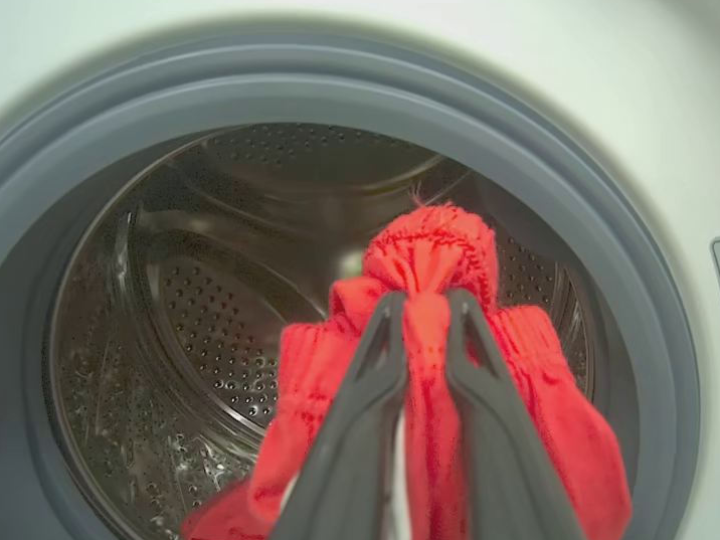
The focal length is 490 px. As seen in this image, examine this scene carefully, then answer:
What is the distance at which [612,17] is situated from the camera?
0.139m

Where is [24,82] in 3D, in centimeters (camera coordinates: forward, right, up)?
(15.9, -10.2, 5.7)

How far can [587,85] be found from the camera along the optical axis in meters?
0.145

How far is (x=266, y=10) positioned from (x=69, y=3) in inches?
2.32

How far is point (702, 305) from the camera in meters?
0.157

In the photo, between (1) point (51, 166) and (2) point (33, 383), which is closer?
(1) point (51, 166)

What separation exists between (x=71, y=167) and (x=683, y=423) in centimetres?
23.3

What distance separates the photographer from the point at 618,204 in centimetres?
15.1

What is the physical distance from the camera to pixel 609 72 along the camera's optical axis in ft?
0.469

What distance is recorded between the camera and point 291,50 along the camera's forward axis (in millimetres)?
152

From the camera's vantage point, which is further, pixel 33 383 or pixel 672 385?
pixel 33 383

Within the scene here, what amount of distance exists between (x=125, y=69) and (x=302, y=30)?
5.7 cm

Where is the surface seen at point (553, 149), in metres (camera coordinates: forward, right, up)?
(0.150, 0.062, 0.039)

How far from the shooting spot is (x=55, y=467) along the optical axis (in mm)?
266

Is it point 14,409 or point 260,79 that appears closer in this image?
point 260,79

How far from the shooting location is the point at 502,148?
0.498 ft

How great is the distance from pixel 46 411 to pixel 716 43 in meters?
0.335

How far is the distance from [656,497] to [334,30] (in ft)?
0.671

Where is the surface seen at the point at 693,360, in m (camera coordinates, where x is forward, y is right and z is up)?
(0.160, 0.119, -0.033)

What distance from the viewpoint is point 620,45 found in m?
0.141

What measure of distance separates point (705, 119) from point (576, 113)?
4.2cm
